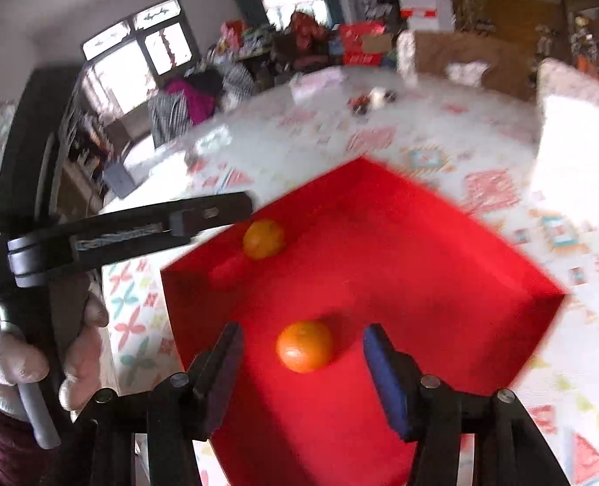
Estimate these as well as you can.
Prompt: Find the distance between the surface at [432, 212] and the camera. (Unit: centimeters)
Response: 20.8 cm.

Prompt: Is the surface at [348, 83] less than 30 cm out from the lens? True or false?
Response: False.

Prompt: Of the surface at [218, 42] and the surface at [391, 386], which lies nearer to the camera?
Response: The surface at [391, 386].

Prompt: In this picture, how far from the camera is the surface at [256, 33]? (Unit: centimeters)
Response: 291.5 cm.

Prompt: Has the surface at [233, 85] got more than 40 cm of space between it and the camera? True or false?
Response: True.

Prompt: What distance separates the surface at [241, 423] from the camera? (Unit: centimeters)
Response: 14.0 cm.

